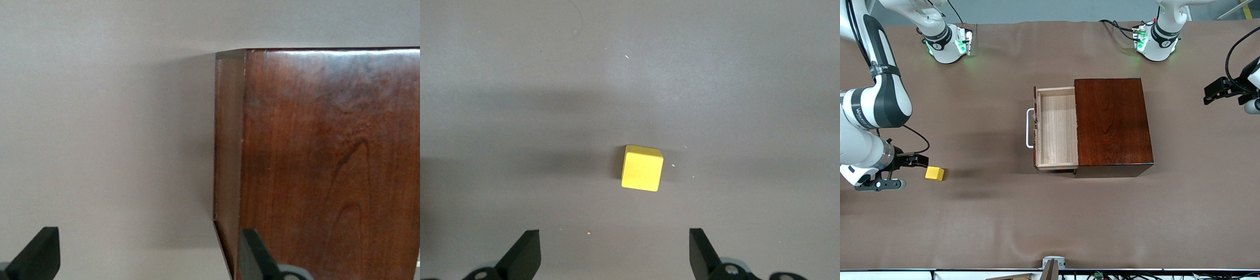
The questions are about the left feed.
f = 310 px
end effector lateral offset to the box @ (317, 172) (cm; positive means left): -20.5
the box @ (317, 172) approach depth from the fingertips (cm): 23.8
